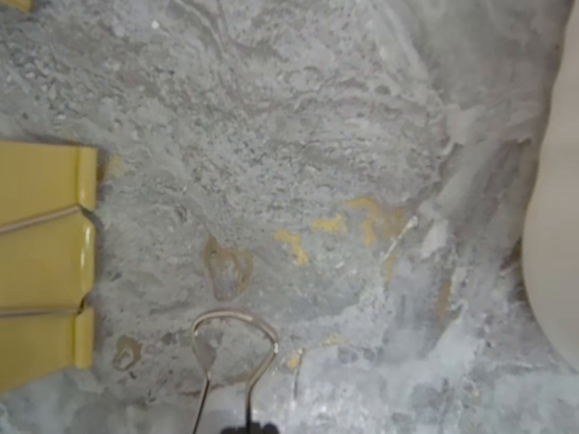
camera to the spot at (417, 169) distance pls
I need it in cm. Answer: 12
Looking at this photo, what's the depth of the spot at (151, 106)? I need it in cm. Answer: 10
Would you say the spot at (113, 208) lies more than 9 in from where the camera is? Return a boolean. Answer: False
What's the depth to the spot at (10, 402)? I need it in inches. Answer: 4
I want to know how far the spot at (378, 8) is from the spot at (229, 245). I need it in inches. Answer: 3
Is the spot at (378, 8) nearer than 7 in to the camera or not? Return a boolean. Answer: True
